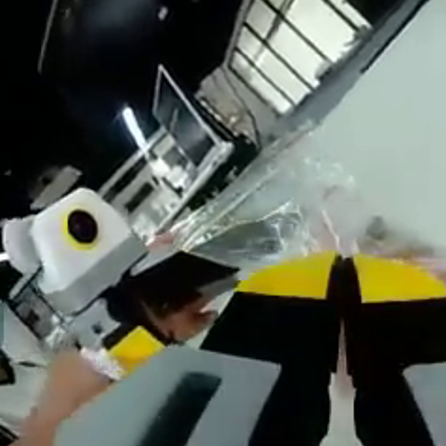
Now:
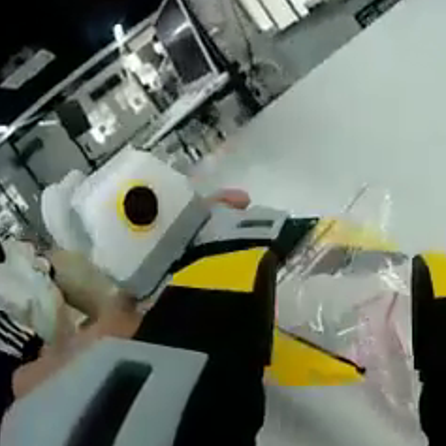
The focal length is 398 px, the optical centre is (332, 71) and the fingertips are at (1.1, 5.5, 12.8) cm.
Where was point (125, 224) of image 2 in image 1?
[69, 242]
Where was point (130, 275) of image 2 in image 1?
[69, 285]
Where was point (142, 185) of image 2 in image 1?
[82, 209]
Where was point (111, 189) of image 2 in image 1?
[56, 211]
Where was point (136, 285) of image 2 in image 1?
[73, 295]
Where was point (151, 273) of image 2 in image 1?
[91, 286]
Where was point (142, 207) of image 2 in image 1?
[83, 229]
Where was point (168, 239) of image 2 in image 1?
[109, 261]
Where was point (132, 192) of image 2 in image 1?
[74, 215]
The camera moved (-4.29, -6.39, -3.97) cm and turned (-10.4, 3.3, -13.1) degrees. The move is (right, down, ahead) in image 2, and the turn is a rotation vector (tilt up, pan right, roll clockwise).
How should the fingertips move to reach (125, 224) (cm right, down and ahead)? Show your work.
Same point in image 1: (69, 242)
Lens distortion: significant, but it mostly cancels in the depth
With the camera's turn undone = (69, 242) rotated by (10.4, -3.3, 13.1) degrees = (24, 103)
Shift in y = 103 - 224 = -121 px
Pixels from centre = 103 - 71 = 32 px
Depth = (focal length * move down - pixels from centre * move ahead) / shift = (398 * (-6.39) - 32 * (-3.97)) / (-121) = (-2543.22 - (-127.04)) / (-121) = -2416.18 / (-121) = 20.0 cm
Right of the camera ≈ -12.4 cm
Down from the camera ≈ 9.1 cm
From the fingertips = (right, down, depth) - fingertips = (-12.4, 9.1, 20.0) - (1.1, 5.5, 12.8) = (-13.5, 3.6, 7.2) cm
Between the fingers? no
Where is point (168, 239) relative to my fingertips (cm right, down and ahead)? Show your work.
Same point in image 1: (109, 261)
Lens distortion: significant, but it mostly cancels in the depth
With the camera's turn undone = (109, 261) rotated by (10.4, -3.3, 13.1) degrees = (63, 129)
Shift in y = 129 - 239 = -110 px
Pixels from centre = 129 - 71 = 58 px
Depth = (focal length * move down - pixels from centre * move ahead) / shift = (398 * (-6.39) - 58 * (-3.97)) / (-110) = (-2543.22 - (-230.26)) / (-110) = -2312.96 / (-110) = 21.0 cm
Right of the camera ≈ -9.9 cm
Down from the camera ≈ 10.2 cm
From the fingertips = (right, down, depth) - fingertips = (-9.9, 10.2, 21.0) - (1.1, 5.5, 12.8) = (-11.0, 4.7, 8.2) cm
Between the fingers? no
